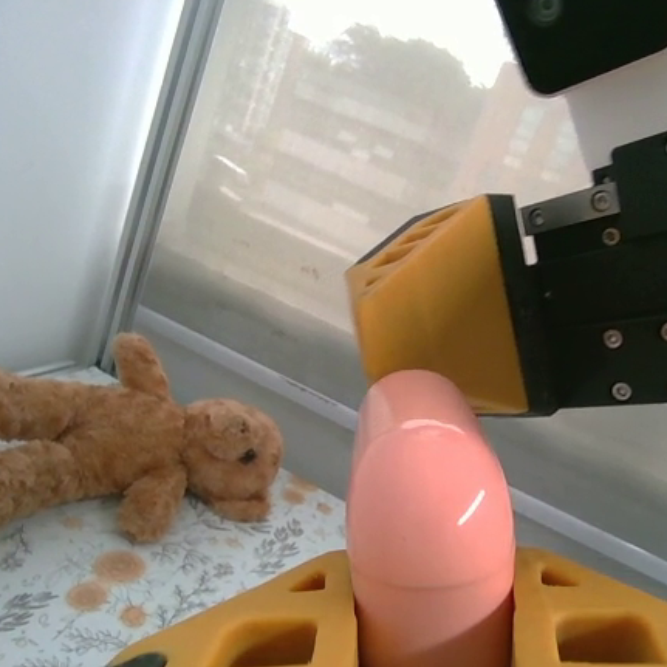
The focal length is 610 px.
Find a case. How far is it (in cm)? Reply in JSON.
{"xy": [429, 513], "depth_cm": 6.9}
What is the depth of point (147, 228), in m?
0.796
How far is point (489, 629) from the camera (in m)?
0.072
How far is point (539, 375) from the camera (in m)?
0.170
